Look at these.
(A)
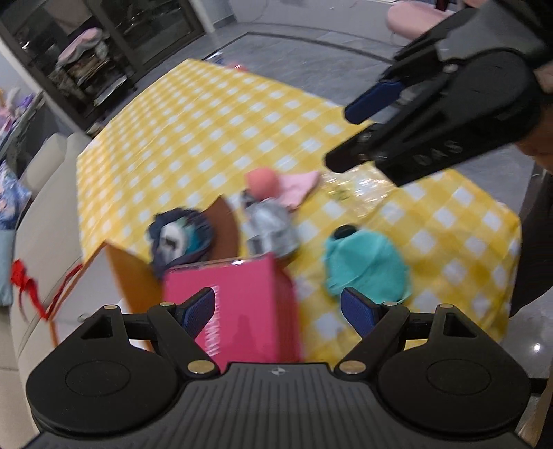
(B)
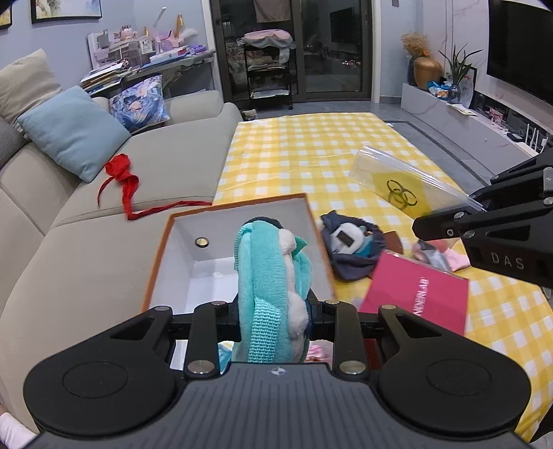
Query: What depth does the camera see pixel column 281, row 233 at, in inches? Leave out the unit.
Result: 4.8
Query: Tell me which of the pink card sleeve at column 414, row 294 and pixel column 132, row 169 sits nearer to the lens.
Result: pink card sleeve at column 414, row 294
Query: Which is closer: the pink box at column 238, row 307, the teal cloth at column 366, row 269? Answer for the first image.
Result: pink box
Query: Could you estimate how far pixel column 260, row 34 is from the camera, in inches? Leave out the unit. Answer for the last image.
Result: 73.1
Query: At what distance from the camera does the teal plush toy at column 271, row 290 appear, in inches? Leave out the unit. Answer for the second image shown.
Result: 3.8
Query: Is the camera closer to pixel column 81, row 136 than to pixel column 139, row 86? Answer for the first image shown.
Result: Yep.
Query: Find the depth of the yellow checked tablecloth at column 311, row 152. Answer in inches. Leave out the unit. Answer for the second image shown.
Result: 29.3
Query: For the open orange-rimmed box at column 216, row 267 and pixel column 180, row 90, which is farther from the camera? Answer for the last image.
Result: pixel column 180, row 90
